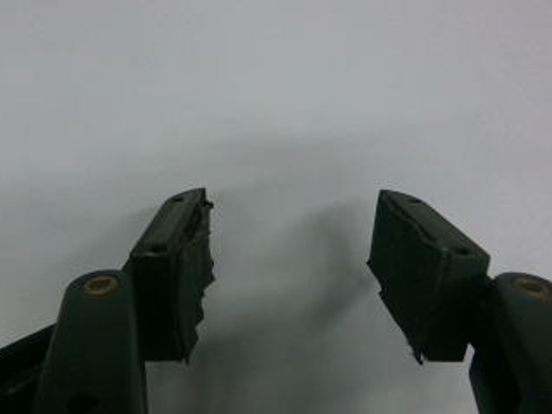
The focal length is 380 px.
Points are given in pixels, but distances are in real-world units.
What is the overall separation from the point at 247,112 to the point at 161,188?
0.04 meters

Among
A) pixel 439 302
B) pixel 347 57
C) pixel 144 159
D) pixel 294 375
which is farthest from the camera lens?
pixel 347 57

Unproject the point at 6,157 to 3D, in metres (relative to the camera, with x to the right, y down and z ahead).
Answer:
(-0.090, -0.016, 0.119)

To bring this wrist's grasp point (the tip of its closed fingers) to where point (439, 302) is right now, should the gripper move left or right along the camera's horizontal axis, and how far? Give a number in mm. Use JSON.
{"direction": "right", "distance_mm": 27}

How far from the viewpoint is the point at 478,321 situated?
0.07 metres

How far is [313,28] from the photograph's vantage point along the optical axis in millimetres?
154

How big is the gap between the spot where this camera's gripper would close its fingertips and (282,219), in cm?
0.7

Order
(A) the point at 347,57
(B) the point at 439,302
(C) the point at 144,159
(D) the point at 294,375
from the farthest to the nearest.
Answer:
(A) the point at 347,57, (C) the point at 144,159, (D) the point at 294,375, (B) the point at 439,302

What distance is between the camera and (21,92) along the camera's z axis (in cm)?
12.9

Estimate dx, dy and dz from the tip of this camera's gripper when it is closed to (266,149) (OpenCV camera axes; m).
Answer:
(-0.007, -0.027, 0.015)

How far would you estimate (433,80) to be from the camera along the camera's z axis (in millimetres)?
148

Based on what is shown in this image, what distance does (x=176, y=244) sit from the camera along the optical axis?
0.239 feet

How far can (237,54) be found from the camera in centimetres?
14.5

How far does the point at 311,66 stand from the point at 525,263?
0.10 metres

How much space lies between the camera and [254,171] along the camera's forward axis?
0.12 metres

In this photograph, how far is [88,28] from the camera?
0.472 ft

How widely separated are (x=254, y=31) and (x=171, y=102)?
0.05 meters

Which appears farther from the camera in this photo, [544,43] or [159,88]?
[544,43]

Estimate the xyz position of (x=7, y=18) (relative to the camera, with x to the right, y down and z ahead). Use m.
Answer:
(-0.107, -0.075, 0.142)

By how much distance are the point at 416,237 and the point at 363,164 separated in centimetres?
5.4

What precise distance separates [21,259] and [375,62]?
14.2 cm

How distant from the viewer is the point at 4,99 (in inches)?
5.03

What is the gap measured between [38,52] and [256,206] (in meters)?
0.10

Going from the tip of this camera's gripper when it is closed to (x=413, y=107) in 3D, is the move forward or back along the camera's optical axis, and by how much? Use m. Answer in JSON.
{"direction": "forward", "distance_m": 0.028}

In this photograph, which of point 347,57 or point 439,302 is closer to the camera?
point 439,302

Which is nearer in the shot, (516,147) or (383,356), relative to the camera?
(383,356)

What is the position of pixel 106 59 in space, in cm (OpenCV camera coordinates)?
(-6.5, -5.6, 13.9)
